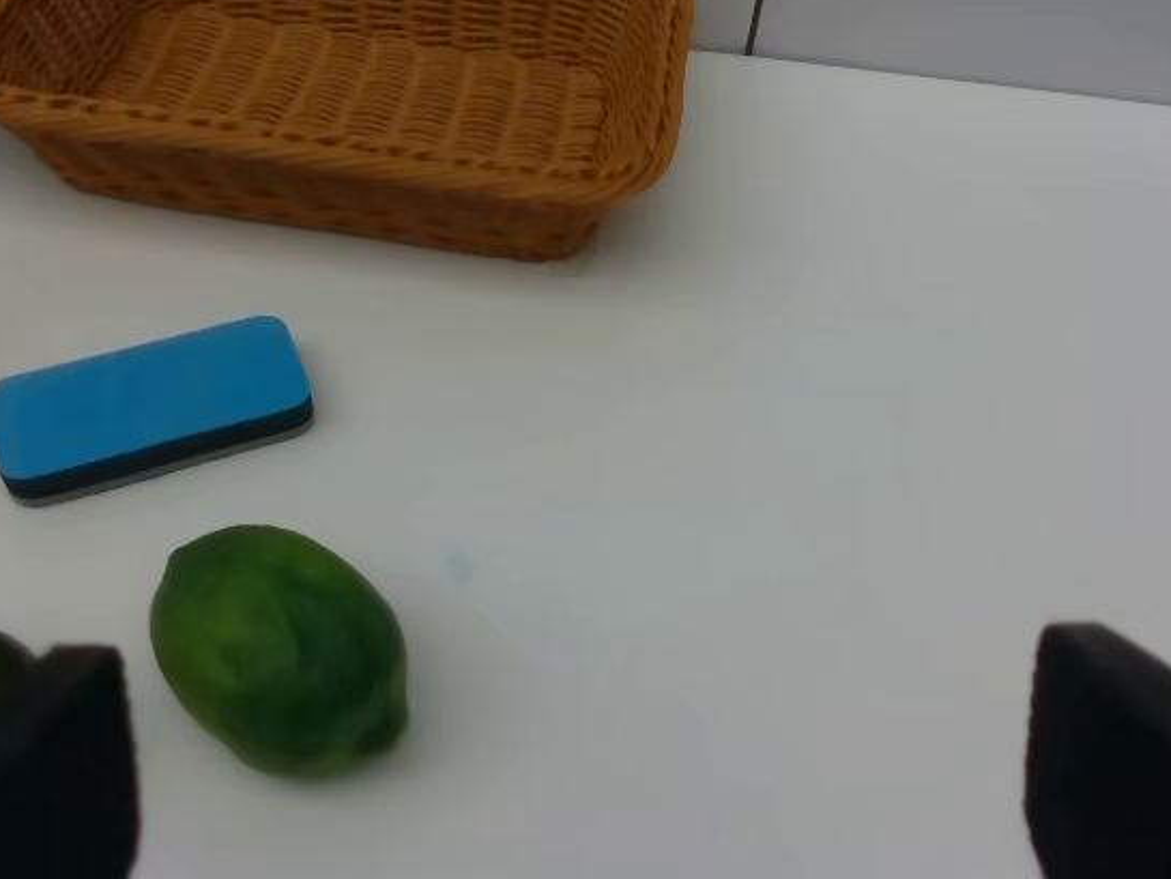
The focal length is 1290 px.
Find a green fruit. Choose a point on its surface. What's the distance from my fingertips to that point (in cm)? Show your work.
Where the fingertips would meet: at (591, 706), depth ~ 12.0 cm
Green fruit: at (280, 652), depth ~ 35.5 cm
Ahead = object depth - fingertip depth = 35.5 - 12.0 = 23.5 cm
Right of the fingertips ~ -7.6 cm
Down from the fingertips ~ 4.5 cm
Straight-line distance = sqrt(ahead**2 + right**2 + down**2) = sqrt(23.5**2 + (-7.6)**2 + 4.5**2) = 25.1 cm
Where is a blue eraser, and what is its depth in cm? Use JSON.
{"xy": [114, 418], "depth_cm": 45.6}
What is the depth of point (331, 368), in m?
0.500
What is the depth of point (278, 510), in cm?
45.4
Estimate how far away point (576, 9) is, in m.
0.634
